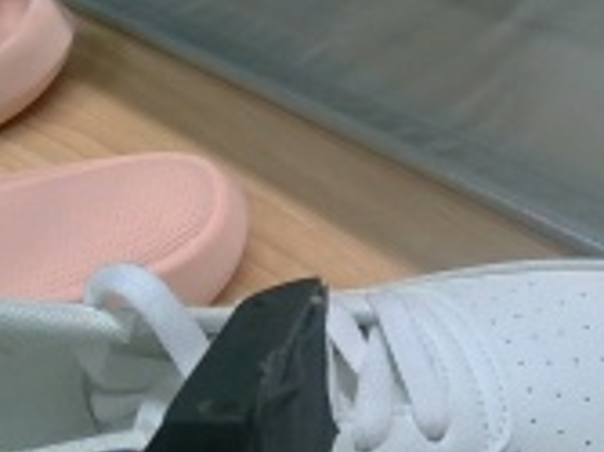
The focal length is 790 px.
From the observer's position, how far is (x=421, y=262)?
30.0 cm

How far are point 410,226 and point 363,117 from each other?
3.13 inches

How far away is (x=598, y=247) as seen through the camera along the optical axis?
28.2 centimetres

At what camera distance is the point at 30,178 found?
33.0 cm

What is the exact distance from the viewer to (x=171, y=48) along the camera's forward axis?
449 millimetres

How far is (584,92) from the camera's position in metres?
0.362

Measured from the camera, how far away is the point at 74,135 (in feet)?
1.333

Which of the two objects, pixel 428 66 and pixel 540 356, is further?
pixel 428 66

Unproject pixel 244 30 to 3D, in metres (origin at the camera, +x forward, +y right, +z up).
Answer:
(0.457, -0.029, 0.107)

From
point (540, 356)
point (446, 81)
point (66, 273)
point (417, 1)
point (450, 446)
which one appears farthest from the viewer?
point (417, 1)

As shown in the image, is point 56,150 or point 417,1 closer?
point 56,150

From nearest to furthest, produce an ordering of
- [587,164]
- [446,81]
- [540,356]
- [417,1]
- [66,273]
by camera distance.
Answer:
[540,356]
[66,273]
[587,164]
[446,81]
[417,1]

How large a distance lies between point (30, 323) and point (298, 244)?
0.523 feet

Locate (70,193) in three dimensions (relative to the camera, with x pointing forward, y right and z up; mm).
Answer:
(319, -85, 11)

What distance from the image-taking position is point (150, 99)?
0.421m

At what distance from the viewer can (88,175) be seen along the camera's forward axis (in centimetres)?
32.7

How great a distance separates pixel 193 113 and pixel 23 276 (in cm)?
14.1

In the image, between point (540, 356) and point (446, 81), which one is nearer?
point (540, 356)

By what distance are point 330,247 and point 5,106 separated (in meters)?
0.191

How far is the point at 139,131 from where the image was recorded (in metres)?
0.399

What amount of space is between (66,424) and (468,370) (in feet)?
0.331

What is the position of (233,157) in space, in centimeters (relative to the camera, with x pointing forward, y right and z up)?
(37.1, -2.9, 3.0)

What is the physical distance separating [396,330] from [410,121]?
20.2cm
